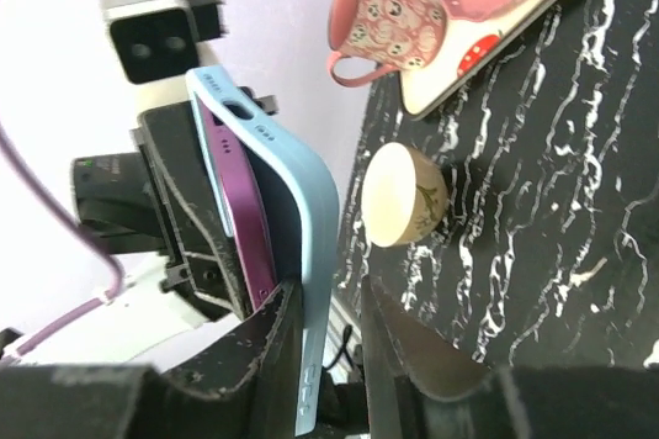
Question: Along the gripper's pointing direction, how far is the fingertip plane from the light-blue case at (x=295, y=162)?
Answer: The forward distance from the fingertips along the approach axis to the light-blue case at (x=295, y=162) is 0.3 in.

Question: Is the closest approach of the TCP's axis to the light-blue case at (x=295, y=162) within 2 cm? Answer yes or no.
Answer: No.

